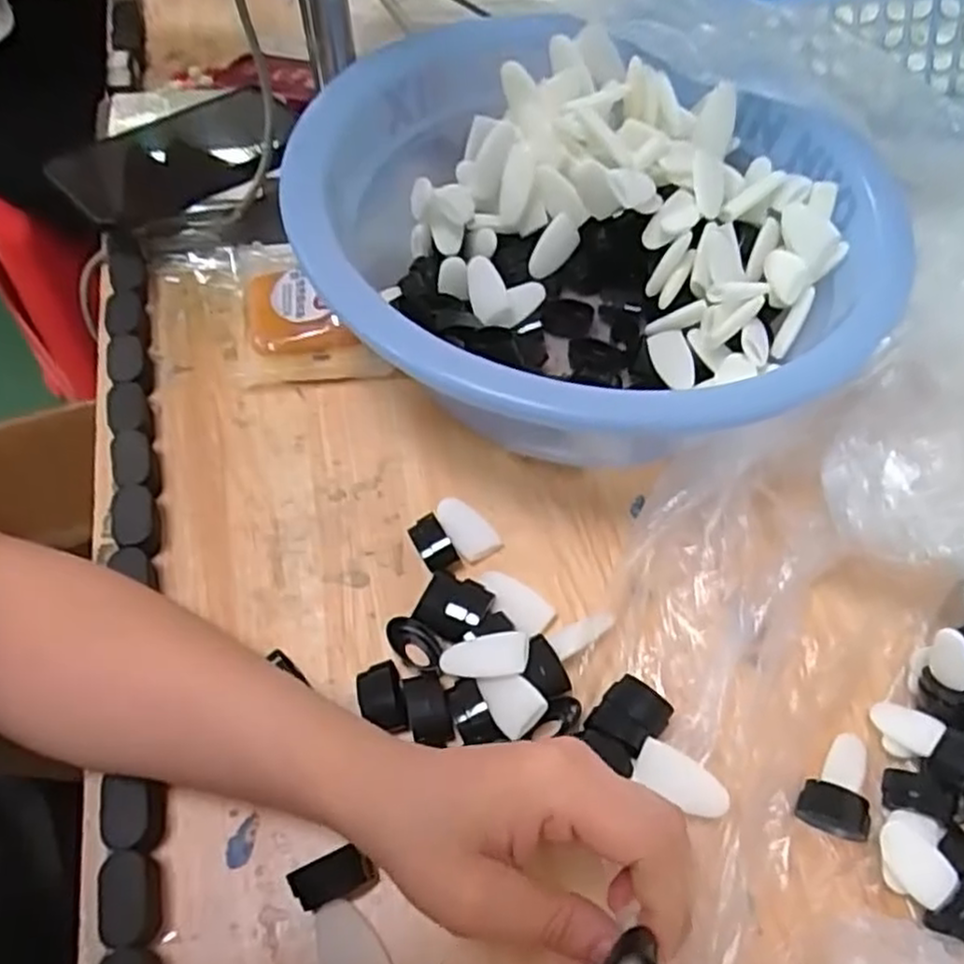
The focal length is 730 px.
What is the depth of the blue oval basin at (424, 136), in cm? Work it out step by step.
Endpoints: (287, 239), (913, 239)
True size ~ 37.9 cm
Size in pixels = 913 - 287 = 626 px
Depth = focal length * true size / size in pixels = 730 * 37.9 / 626 = 44.2 cm
